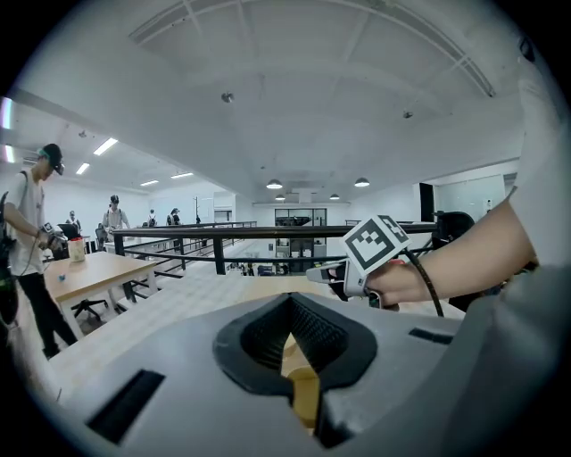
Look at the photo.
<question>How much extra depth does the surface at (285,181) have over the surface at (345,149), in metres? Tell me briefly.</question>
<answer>Looks like 2.38 meters.</answer>
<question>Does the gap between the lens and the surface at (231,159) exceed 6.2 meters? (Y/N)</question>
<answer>N</answer>
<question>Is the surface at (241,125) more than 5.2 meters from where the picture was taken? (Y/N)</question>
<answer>N</answer>
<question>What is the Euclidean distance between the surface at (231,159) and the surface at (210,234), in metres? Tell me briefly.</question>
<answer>approx 3.56 meters</answer>
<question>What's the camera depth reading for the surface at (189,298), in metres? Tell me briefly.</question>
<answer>Roughly 0.44 meters.</answer>
